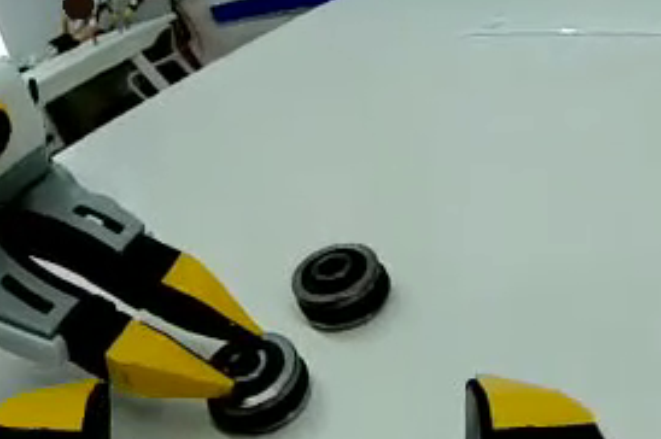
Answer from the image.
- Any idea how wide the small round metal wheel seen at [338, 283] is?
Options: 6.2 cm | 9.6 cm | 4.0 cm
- 4.0 cm
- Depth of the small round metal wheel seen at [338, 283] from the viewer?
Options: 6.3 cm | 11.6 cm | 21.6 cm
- 21.6 cm
